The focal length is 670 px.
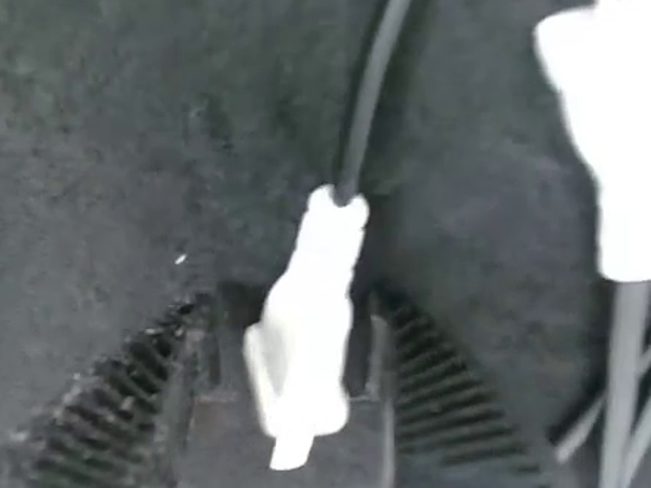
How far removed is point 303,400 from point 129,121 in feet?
0.17

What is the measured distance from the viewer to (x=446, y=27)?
0.09 m

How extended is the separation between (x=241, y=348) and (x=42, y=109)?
5.6 cm

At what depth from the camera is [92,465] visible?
0.287 feet

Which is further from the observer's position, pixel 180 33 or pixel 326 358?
pixel 326 358

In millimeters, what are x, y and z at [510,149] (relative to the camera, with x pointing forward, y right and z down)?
(98, 26, -13)

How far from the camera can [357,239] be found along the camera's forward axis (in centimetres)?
10.6

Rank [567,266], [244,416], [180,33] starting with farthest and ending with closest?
[244,416] > [567,266] > [180,33]

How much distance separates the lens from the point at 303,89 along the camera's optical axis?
94mm

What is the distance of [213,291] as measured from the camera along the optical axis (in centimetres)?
11.9

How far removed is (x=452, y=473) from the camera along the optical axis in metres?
0.09

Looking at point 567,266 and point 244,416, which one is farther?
point 244,416

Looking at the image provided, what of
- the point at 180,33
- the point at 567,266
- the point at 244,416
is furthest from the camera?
the point at 244,416

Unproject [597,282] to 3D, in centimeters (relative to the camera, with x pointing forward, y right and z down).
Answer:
(11.2, 4.3, 0.6)

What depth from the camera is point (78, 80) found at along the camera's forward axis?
0.310ft

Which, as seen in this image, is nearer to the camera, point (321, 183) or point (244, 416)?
point (321, 183)

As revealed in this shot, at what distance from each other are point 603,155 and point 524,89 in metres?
0.01

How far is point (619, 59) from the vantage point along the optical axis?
0.08 meters

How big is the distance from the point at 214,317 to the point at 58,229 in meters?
0.03

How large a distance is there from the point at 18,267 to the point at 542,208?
9.0 cm

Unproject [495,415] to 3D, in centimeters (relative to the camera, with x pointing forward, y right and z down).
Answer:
(9.7, 2.4, 2.4)

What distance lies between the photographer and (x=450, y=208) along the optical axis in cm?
10.5

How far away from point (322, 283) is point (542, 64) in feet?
0.15
